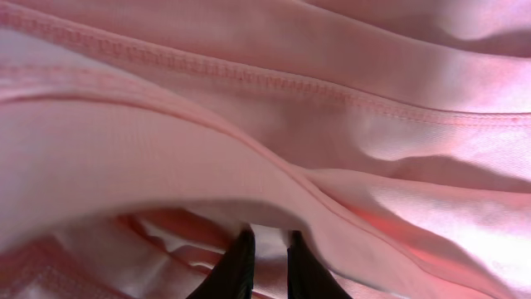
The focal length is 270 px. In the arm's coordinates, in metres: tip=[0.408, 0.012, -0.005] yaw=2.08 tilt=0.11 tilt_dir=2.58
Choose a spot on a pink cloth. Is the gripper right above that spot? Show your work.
Pink cloth: pixel (321, 117)
Where the gripper would land: (265, 245)
Error right in the picture: about 0.019 m
Error up in the picture: about 0.044 m
Picture right, in the arm's axes = (cos(yaw), sin(yaw)) = (cos(2.08), sin(2.08)) = (-0.487, 0.873)
Picture up, in the arm's axes = (-sin(yaw), cos(yaw)) = (-0.873, -0.487)
Move = error right * picture right + error up * picture up = 0.019 * (-0.487, 0.873) + 0.044 * (-0.873, -0.487) = (-0.048, -0.005) m
New position = tip + move = (0.408, 0.012) + (-0.048, -0.005) = (0.360, 0.007) m
Distance to move = sqrt((-0.048)^2 + (-0.005)^2) = 0.048 m
Lined up (within 0.02 m)? 0.048 >= 0.02, so no
